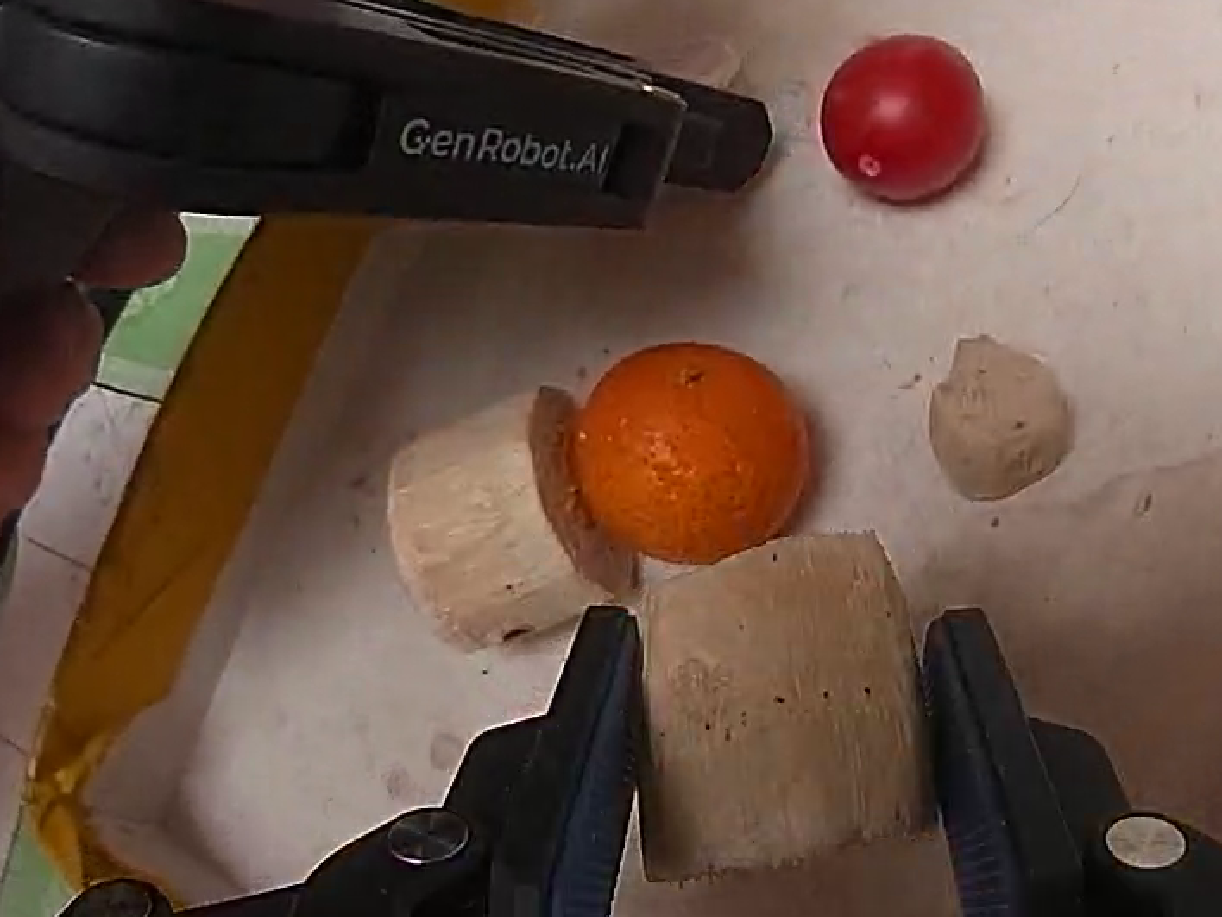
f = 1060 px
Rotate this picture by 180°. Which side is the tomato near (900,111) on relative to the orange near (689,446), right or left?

Left

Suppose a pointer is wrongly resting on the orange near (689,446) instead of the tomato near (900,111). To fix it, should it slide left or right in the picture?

Right

